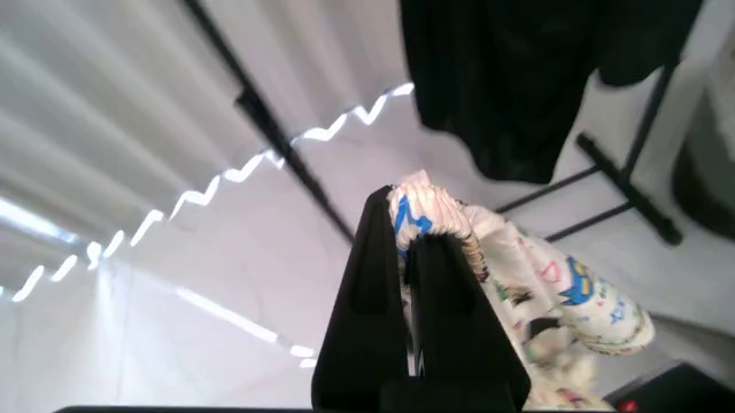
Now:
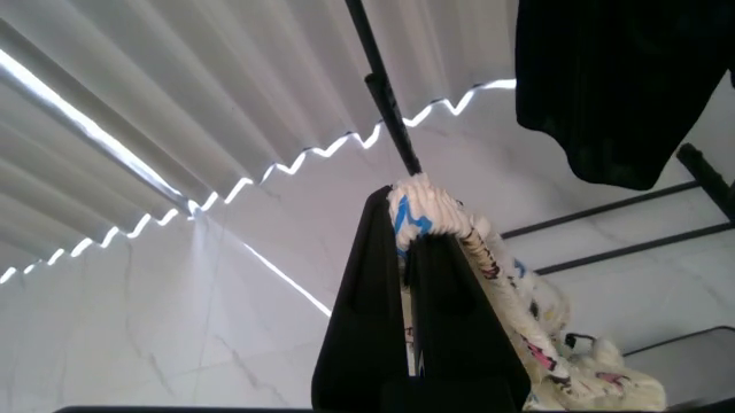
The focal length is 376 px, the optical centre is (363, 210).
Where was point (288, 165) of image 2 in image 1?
[202, 192]
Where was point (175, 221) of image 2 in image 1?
[72, 273]
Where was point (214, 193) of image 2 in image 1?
[119, 233]
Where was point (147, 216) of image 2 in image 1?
[40, 268]
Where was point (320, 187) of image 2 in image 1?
[238, 213]
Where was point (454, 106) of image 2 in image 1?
[367, 113]
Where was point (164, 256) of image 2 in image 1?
[64, 313]
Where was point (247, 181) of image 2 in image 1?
[155, 218]
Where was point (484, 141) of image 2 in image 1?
[399, 147]
